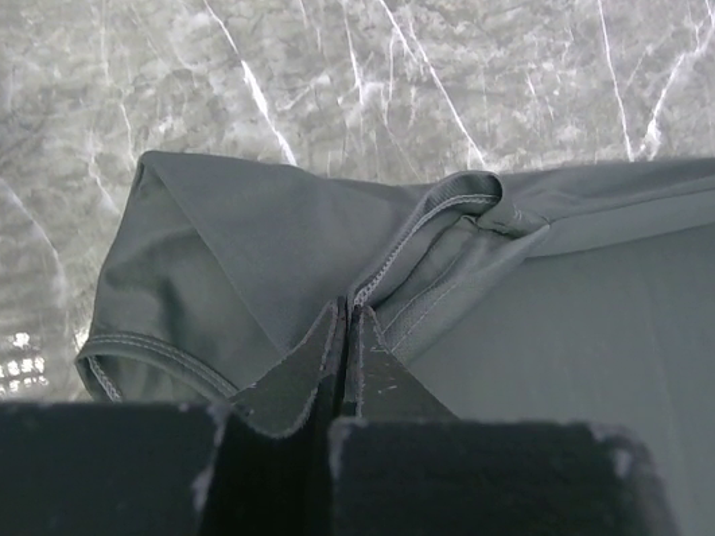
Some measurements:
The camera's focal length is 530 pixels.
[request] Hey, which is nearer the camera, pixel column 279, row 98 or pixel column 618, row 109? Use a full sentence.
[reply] Looking at pixel column 279, row 98 and pixel column 618, row 109, the camera sits closer to pixel column 279, row 98.
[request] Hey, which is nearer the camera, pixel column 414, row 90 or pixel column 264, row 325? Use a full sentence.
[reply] Looking at pixel column 414, row 90 and pixel column 264, row 325, the camera sits closer to pixel column 264, row 325.
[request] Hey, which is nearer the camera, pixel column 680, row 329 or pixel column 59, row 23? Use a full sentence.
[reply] Looking at pixel column 680, row 329 and pixel column 59, row 23, the camera sits closer to pixel column 59, row 23.
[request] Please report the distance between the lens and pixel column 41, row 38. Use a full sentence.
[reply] Pixel column 41, row 38 is at a depth of 25.2cm.
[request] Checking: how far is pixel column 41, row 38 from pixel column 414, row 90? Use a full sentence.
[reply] The 3D distance between pixel column 41, row 38 and pixel column 414, row 90 comes to 19.6cm.
